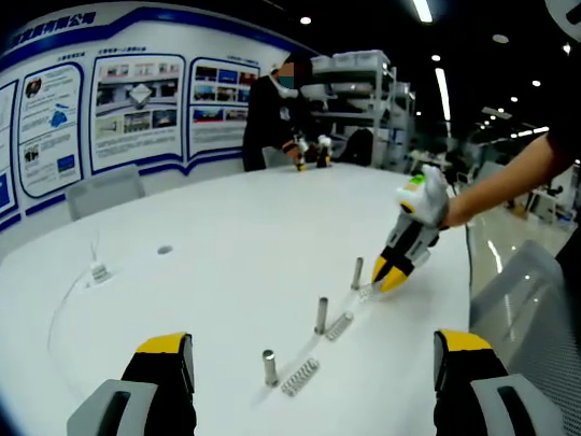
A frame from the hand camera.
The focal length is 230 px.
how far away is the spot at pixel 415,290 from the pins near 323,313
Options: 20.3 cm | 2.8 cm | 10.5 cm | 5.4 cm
20.3 cm
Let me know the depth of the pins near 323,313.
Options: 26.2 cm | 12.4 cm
26.2 cm
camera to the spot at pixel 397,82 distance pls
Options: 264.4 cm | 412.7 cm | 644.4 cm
264.4 cm
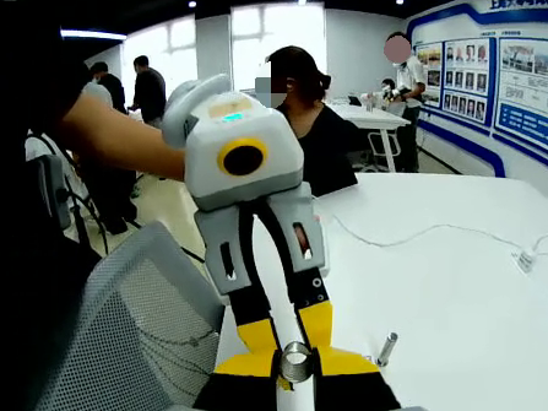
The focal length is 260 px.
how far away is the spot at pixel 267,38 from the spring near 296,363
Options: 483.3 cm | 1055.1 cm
483.3 cm
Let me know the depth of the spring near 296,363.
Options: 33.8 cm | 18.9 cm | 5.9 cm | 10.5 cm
10.5 cm
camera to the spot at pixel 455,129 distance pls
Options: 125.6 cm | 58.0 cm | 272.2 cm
272.2 cm
